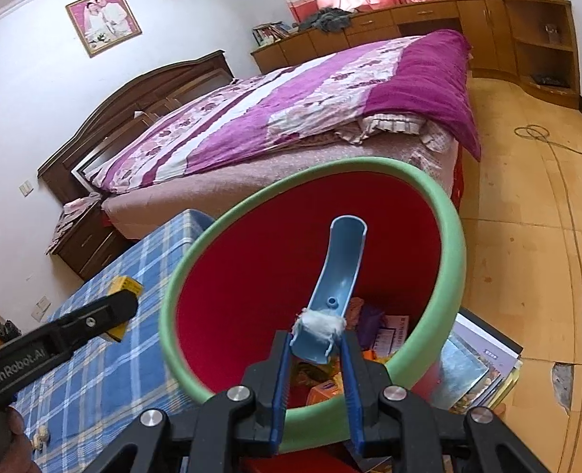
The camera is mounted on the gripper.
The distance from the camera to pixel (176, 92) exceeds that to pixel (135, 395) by 2038 mm.
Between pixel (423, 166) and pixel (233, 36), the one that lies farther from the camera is pixel (233, 36).
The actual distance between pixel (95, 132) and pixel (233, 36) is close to 1988 mm.
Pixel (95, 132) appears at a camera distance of 1742 mm.
